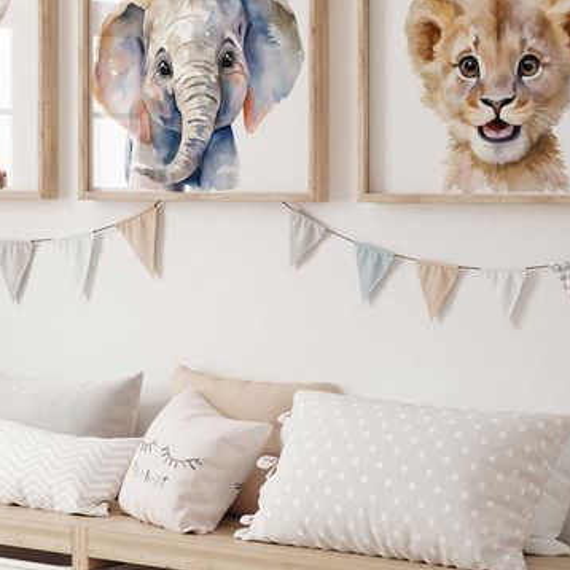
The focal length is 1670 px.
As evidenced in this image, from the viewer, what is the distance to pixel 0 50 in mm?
3653

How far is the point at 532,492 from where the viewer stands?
110 inches

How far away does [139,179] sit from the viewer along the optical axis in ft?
11.4

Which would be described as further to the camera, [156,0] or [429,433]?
[156,0]

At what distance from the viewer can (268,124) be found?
332 centimetres

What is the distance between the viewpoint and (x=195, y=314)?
3462mm

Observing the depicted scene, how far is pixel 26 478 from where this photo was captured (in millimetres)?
3250

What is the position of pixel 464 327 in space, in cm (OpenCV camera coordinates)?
(33, 8, 314)

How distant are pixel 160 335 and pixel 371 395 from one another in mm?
517

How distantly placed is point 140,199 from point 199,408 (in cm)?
51

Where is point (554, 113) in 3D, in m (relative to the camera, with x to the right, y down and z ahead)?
(0.49, -0.31, 3.03)

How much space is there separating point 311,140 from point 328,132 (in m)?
0.05

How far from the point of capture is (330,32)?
3.26 m

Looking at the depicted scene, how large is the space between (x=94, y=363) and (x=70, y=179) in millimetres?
405

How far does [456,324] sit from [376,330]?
0.17 metres

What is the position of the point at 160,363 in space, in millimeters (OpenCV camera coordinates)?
(-263, 166, 3514)

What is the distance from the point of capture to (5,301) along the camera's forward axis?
3.71m

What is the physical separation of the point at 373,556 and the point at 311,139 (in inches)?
33.7

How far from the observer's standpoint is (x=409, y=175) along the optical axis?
125 inches

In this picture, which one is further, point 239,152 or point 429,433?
point 239,152
